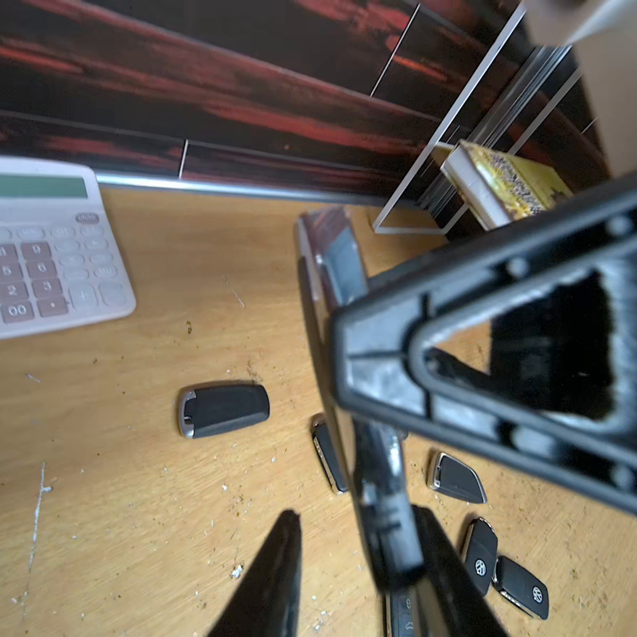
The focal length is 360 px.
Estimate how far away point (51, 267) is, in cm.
29.9
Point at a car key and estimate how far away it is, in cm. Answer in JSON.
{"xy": [479, 551], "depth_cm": 35.8}
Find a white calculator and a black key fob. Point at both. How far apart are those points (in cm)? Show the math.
White calculator: at (29, 273), depth ≈ 28.9 cm
Black key fob: at (514, 582), depth ≈ 35.9 cm
Offset in the image plane ≈ 51.0 cm
Depth offset = 35.9 − 28.9 = 7.0 cm
Straight-line distance = √(offset in the image plane² + depth offset²) = √(51.0² + 7.0²) = 51.5 cm
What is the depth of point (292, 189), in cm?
56.0
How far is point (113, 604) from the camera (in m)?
0.227
